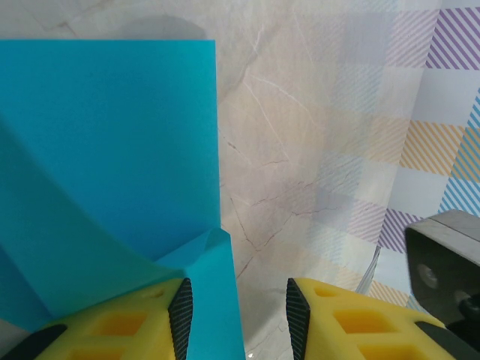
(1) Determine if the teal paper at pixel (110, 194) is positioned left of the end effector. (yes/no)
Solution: yes
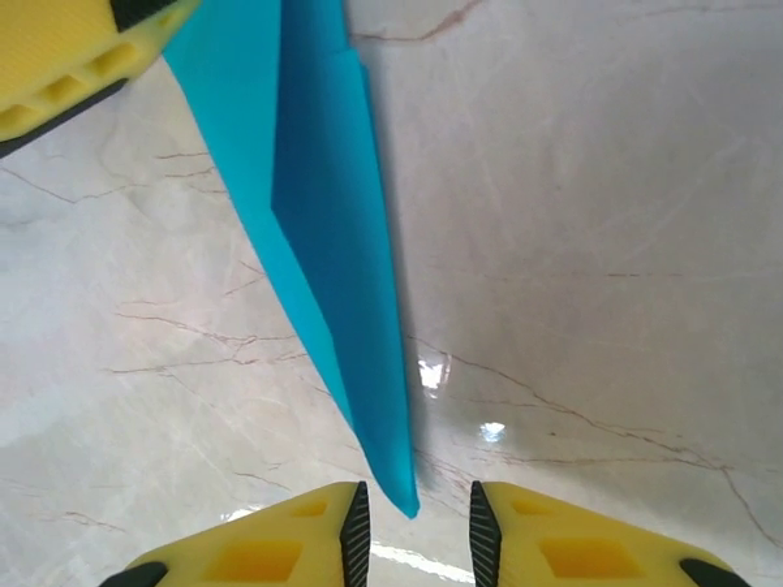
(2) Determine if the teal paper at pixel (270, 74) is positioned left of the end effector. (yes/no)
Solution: yes
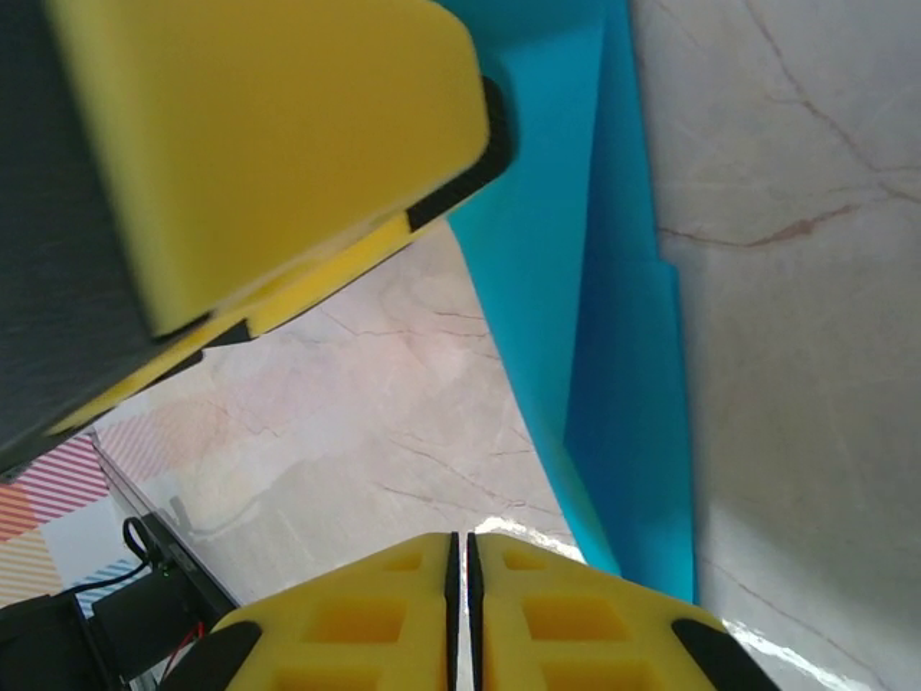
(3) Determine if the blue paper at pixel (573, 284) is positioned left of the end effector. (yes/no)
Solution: no
